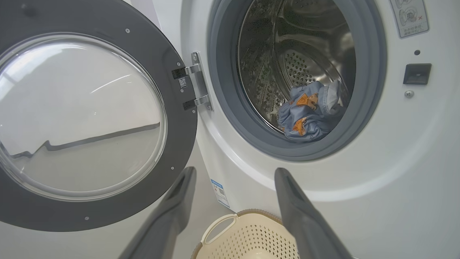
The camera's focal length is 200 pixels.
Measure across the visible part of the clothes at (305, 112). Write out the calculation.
True span ≈ 14.1 cm
Endpoints: (278, 118), (341, 106)
Apparent span = √((341 − 278)² + (118 − 106)²) = 64 px
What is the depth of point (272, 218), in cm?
50.1
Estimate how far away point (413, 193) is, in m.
0.245
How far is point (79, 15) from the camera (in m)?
0.356
